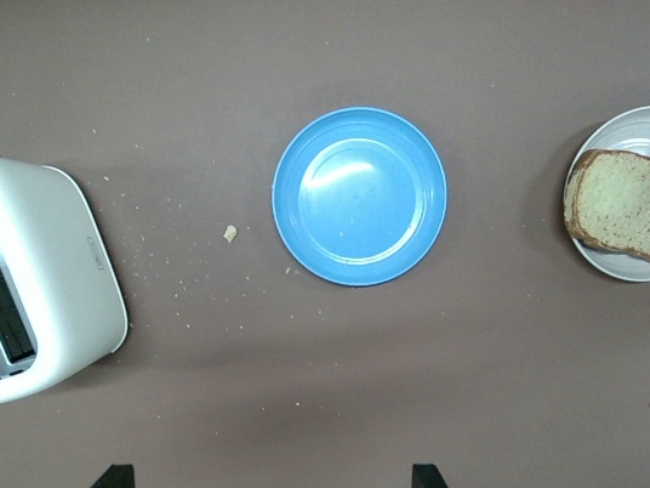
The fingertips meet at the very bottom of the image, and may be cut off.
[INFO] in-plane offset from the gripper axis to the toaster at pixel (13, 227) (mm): left by 241, up by 100
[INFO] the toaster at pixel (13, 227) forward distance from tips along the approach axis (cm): 24.7
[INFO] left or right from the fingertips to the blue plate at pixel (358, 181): right
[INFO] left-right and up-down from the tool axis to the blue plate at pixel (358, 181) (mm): right by 72, up by 161
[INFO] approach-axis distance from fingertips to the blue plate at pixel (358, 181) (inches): 15.5
